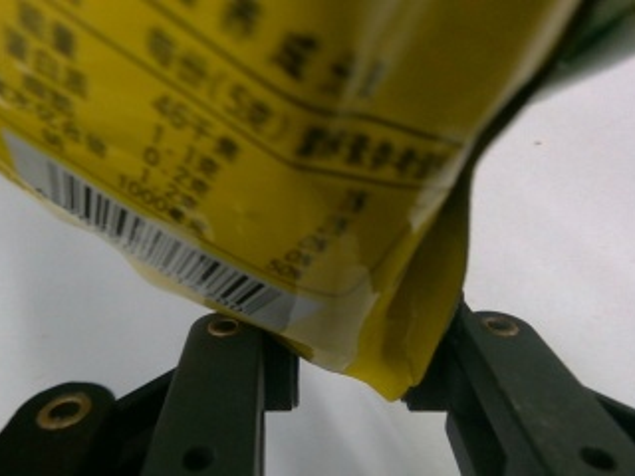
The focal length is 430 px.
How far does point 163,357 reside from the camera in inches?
5.58

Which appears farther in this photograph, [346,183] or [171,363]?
[171,363]

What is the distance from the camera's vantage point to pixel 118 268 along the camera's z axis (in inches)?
6.47

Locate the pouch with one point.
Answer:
[260,149]

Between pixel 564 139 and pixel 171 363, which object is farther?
pixel 564 139

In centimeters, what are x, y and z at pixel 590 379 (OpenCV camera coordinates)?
(8.2, 4.3, 13.2)

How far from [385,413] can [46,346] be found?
0.383 ft

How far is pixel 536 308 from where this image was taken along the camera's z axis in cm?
14.7

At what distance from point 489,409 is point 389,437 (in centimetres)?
7.1

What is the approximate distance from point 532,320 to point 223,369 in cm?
11.7

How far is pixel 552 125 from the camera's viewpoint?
20.1cm

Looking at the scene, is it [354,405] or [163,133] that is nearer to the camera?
[163,133]

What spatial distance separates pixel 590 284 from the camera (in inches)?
5.97

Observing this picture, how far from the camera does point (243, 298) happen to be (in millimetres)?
61

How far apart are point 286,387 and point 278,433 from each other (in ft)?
0.19

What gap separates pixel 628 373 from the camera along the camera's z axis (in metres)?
0.13

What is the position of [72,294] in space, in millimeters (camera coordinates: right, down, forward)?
(-92, 21, 158)

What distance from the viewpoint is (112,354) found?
0.14 meters
